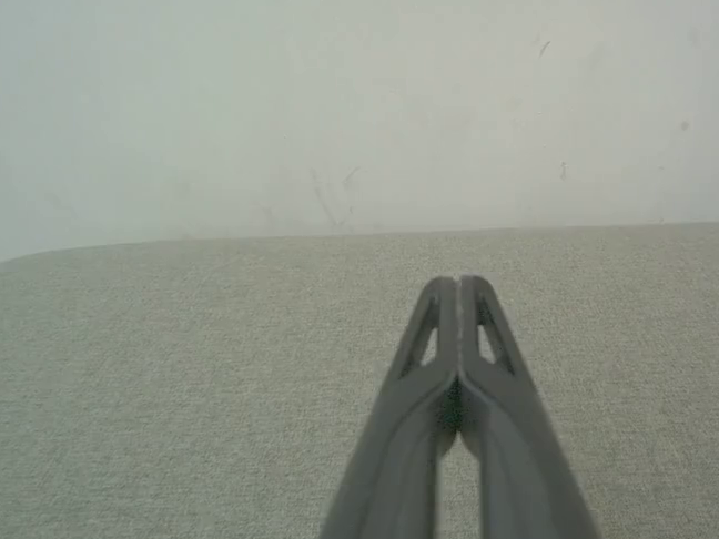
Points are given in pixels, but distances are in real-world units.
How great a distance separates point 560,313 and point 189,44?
0.416 m

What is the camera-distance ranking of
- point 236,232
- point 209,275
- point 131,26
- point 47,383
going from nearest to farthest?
point 47,383, point 209,275, point 131,26, point 236,232

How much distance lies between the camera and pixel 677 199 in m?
0.545

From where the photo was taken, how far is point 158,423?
0.966 ft

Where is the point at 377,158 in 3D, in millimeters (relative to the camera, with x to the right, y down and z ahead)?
(18, -114, 564)

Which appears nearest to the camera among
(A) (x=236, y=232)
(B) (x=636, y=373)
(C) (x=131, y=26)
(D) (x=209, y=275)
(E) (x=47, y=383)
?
(B) (x=636, y=373)

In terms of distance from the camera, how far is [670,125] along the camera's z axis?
0.500m

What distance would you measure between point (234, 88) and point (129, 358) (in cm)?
29.7

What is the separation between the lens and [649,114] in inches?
19.60

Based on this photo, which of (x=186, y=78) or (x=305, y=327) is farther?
(x=186, y=78)

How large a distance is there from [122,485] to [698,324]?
295 mm

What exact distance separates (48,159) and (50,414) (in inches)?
15.27

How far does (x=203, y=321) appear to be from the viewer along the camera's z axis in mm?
370

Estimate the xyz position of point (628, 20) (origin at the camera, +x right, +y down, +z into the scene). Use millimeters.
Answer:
(243, -229, 450)

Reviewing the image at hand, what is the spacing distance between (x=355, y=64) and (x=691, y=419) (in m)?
0.413

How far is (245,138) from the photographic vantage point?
0.572 m

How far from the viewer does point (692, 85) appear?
47.4 cm

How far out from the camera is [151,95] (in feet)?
1.833

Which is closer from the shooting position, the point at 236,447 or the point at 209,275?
the point at 236,447

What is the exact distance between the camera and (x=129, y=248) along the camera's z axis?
0.493 meters

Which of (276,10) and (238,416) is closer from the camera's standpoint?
(238,416)

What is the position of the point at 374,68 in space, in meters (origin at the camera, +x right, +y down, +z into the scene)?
(0.012, -0.190, 0.512)

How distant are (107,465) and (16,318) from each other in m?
0.184
